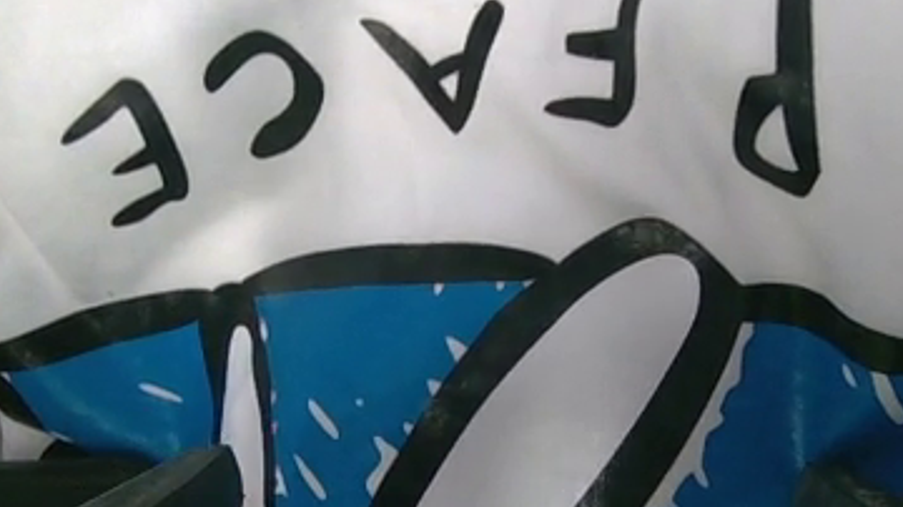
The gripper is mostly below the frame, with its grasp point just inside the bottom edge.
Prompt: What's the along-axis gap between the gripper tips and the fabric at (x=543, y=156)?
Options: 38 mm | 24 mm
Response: 38 mm

